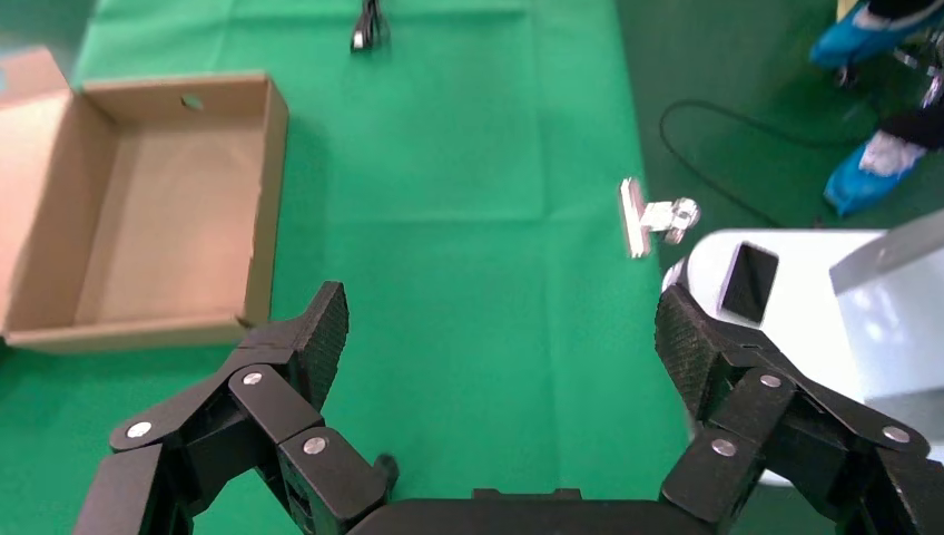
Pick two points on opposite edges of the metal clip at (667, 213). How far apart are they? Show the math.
Real size ≈ 6.7 cm
Endpoints: (622, 219), (698, 209)
Size in the image = √((698 − 622)² + (219 − 209)²) = 77 px
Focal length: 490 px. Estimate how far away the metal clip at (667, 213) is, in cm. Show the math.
Distance = focal length × real size ÷ size in the image = 490 × 6.7 ÷ 77 = 42.6 cm
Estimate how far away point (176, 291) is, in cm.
41.7
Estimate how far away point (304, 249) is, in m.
0.44
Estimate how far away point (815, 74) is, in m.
0.52
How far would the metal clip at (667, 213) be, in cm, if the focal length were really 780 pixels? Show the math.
Distance = focal length × real size ÷ size in the image = 780 × 6.7 ÷ 77 = 67.9 cm
